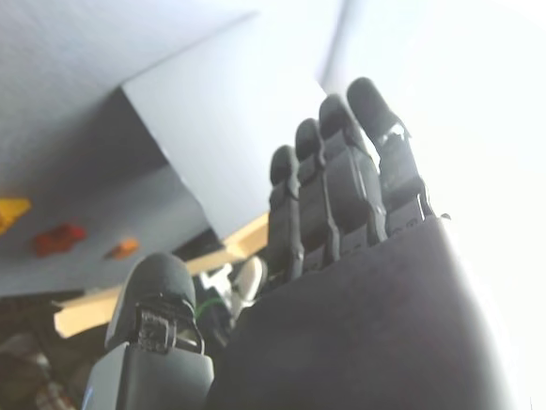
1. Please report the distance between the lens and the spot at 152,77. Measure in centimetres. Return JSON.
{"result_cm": 27.4}
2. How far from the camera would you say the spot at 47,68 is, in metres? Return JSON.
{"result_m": 0.226}
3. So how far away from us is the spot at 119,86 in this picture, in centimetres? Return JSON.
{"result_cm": 27.6}
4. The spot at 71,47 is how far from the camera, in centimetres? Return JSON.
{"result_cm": 22.3}
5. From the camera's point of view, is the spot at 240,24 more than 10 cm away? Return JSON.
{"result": true}
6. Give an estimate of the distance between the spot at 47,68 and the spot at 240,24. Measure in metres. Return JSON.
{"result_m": 0.156}
